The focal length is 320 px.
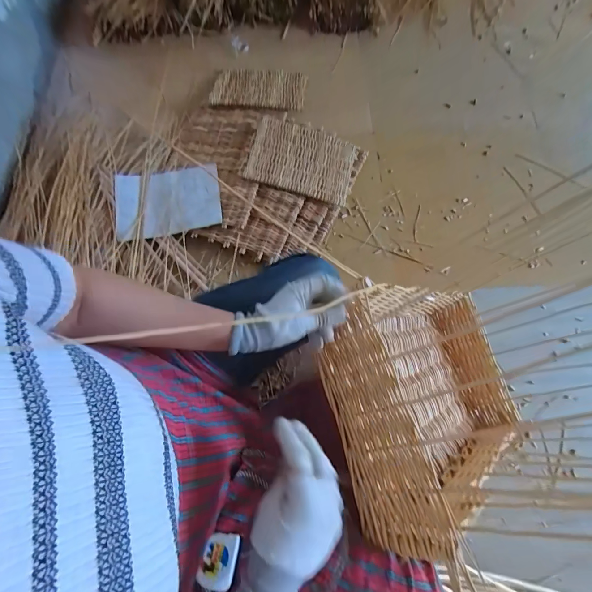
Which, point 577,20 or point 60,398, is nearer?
point 60,398

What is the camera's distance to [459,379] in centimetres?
83.1

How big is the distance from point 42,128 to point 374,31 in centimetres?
131.4

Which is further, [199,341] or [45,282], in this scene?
[199,341]

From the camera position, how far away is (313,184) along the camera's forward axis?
972 mm

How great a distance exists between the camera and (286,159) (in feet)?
3.226

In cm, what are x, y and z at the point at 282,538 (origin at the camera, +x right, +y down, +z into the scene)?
(-1.3, 22.8, 30.0)

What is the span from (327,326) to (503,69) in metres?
1.448

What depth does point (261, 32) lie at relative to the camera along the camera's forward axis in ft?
4.310

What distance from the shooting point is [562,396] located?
840 mm

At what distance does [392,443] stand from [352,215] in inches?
29.57

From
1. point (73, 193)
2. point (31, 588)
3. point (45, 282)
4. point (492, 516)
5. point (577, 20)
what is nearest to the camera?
point (31, 588)

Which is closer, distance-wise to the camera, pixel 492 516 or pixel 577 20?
pixel 492 516

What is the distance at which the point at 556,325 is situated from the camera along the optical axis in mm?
879

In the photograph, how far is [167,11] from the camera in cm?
111.6

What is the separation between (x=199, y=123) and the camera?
1086 mm

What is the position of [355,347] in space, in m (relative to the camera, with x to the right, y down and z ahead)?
(0.087, 0.074, 0.462)

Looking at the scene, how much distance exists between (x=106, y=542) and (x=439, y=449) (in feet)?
2.001

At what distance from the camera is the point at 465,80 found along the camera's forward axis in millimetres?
1287

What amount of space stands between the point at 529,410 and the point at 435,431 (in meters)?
0.396

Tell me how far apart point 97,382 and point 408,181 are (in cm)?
105.6

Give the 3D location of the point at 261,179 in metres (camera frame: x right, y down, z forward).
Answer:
(-0.106, -0.355, 0.974)

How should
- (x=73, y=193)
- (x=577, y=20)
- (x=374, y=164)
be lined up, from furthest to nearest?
(x=577, y=20) > (x=374, y=164) > (x=73, y=193)
